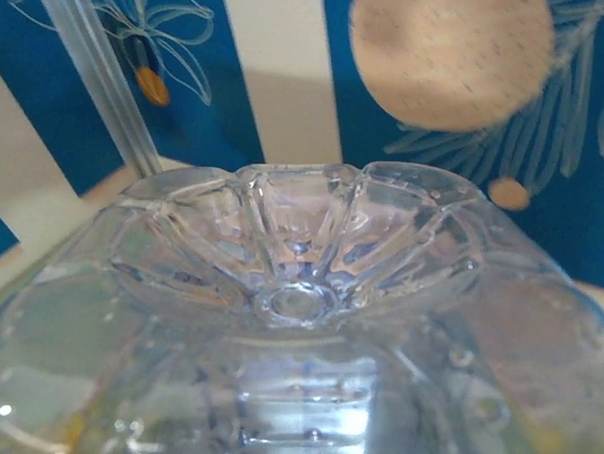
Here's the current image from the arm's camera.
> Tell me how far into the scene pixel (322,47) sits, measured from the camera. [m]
0.454
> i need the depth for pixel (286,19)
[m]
0.458
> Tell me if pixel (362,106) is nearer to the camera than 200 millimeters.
No.
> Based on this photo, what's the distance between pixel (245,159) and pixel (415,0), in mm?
335
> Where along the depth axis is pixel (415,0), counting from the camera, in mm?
374
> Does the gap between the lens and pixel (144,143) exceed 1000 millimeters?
No.
